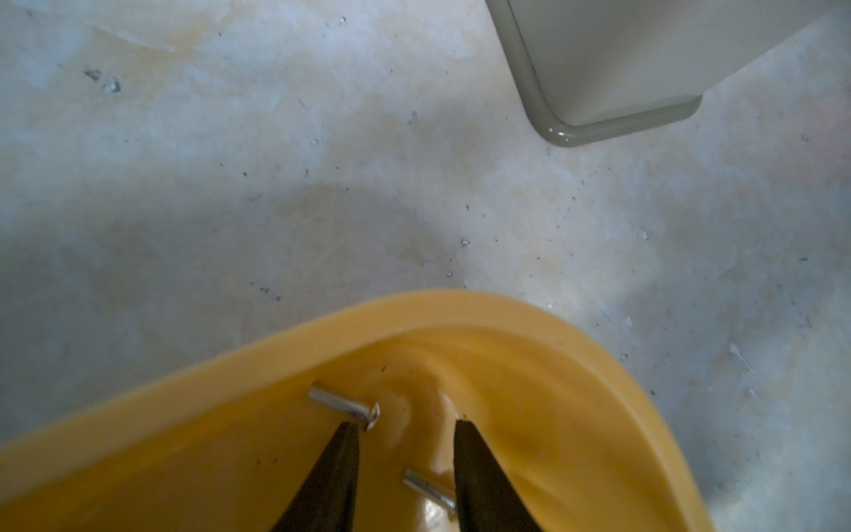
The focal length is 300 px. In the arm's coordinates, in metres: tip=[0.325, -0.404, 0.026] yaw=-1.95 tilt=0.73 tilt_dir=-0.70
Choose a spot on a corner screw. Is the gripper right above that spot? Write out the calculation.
Corner screw: pixel (342, 408)
Going straight down, the gripper lands at: (413, 427)
Error right in the picture ≈ -0.023 m
Error up in the picture ≈ 0.007 m
Picture right, in the arm's axes = (cos(yaw), sin(yaw)) = (cos(-1.95), sin(-1.95)) = (-0.370, -0.929)
Picture up, in the arm's axes = (-sin(yaw), cos(yaw)) = (0.929, -0.370)
Move = error right × picture right + error up × picture up = -0.023 × (-0.370, -0.929) + 0.007 × (0.929, -0.370) = (0.015, 0.019) m
New position = tip + move = (0.325, -0.404) + (0.015, 0.019) = (0.340, -0.385) m
Length of the move = √(0.015² + 0.019²) = 0.024 m
Lined up (within 0.02 m)? 0.024 ≥ 0.02, so no
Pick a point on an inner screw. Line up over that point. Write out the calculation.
Inner screw: pixel (428, 490)
Going straight down, the gripper lands at: (413, 427)
Error right in the picture ≈ 0.005 m
Error up in the picture ≈ -0.018 m
Picture right, in the arm's axes = (cos(yaw), sin(yaw)) = (cos(-1.95), sin(-1.95)) = (-0.370, -0.929)
Picture up, in the arm's axes = (-sin(yaw), cos(yaw)) = (0.929, -0.370)
Move = error right × picture right + error up × picture up = 0.005 × (-0.370, -0.929) + (-0.018) × (0.929, -0.370) = (-0.019, 0.002) m
New position = tip + move = (0.325, -0.404) + (-0.019, 0.002) = (0.306, -0.402) m
Length of the move = √((-0.019)² + 0.002²) = 0.019 m
Lined up to begin with (within 0.02 m)? 0.019 < 0.02, so yes
